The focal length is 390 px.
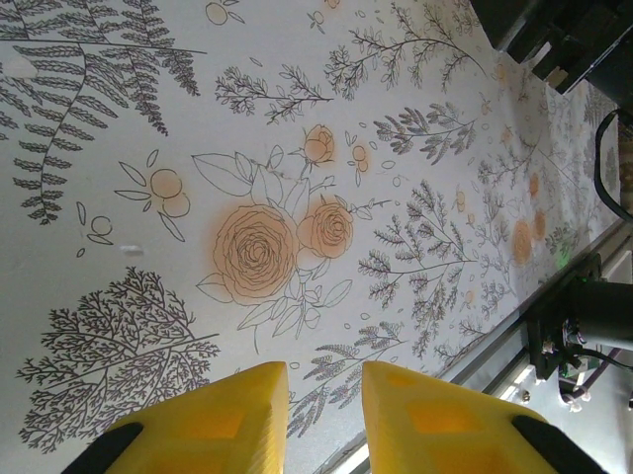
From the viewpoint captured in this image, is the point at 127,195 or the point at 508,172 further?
the point at 508,172

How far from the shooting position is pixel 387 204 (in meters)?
0.208

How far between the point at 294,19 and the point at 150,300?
0.129m

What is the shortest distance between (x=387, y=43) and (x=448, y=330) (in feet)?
0.583

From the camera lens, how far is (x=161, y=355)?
131 millimetres

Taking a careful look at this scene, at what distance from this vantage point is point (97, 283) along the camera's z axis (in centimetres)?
11.8

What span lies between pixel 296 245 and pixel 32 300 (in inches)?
3.71

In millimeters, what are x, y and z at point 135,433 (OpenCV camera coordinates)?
(-29, 31, 61)

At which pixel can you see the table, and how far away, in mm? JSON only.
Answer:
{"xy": [148, 118], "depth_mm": 127}

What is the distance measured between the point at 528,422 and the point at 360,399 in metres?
0.147

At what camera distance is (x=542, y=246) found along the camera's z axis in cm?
35.8

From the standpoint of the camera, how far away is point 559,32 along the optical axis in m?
0.175

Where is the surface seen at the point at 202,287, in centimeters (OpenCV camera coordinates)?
(-4.3, 1.8, 14.0)

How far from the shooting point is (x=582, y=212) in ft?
1.426

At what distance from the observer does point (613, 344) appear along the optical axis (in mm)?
355

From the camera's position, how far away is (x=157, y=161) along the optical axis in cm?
12.9

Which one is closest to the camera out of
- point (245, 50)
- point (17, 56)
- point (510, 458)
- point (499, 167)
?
point (510, 458)

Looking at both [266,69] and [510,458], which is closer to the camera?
[510,458]
